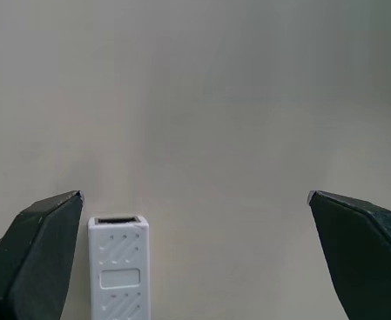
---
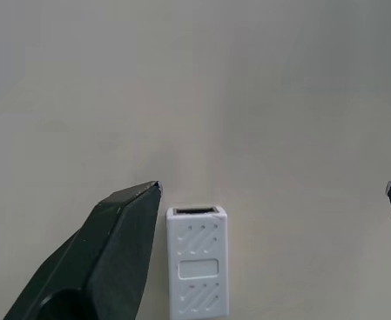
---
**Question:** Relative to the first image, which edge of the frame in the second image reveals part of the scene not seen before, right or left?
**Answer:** Left

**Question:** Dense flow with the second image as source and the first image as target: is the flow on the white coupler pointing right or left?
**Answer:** Left

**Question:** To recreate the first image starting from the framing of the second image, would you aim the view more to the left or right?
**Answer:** Right

